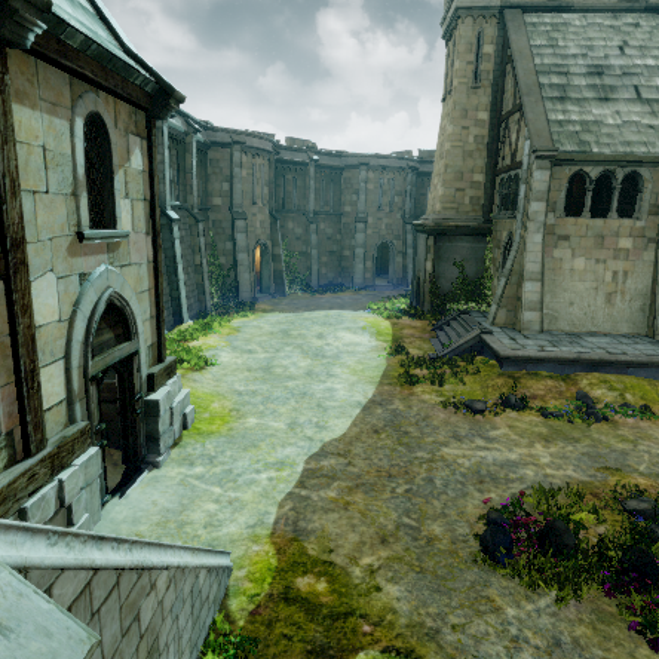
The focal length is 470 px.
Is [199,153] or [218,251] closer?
[199,153]

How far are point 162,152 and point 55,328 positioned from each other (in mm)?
16086

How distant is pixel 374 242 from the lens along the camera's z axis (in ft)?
125

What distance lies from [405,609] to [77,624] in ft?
18.2

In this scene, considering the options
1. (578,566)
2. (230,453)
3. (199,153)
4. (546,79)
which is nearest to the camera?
(578,566)

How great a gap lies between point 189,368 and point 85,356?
7929 millimetres

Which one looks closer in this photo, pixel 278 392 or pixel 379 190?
pixel 278 392

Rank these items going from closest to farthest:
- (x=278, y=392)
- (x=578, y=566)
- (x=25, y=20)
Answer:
(x=25, y=20)
(x=578, y=566)
(x=278, y=392)

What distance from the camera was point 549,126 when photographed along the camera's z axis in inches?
701

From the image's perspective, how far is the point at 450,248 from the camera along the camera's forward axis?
23.5m

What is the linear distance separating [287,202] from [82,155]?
28.1m

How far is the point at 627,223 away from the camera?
17.9m

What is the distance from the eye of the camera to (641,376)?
15.4 meters

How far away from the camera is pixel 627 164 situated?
1738cm

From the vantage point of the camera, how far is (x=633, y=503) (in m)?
8.83

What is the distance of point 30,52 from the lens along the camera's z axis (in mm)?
6071

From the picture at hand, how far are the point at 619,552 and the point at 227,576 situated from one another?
6112mm

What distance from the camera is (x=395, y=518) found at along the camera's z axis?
855 cm

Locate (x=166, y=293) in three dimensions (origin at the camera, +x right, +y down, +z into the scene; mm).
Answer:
(-7445, -1690, 21767)

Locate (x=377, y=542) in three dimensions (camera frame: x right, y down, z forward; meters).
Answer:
(0.80, 3.51, 7.92)

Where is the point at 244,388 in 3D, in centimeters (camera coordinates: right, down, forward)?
(-265, 180, 1480)

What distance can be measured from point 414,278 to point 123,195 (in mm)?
21567
